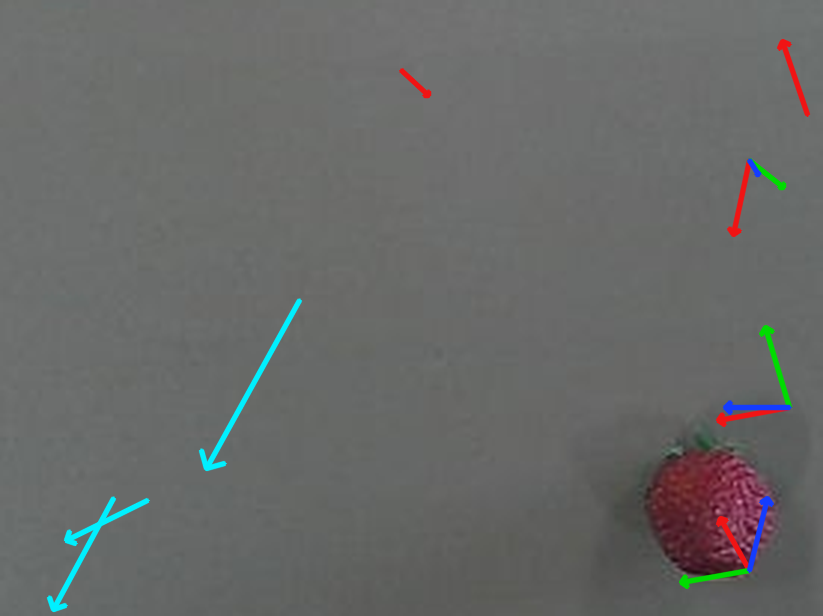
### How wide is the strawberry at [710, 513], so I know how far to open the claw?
1.3 in

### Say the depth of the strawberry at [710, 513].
12.9 in

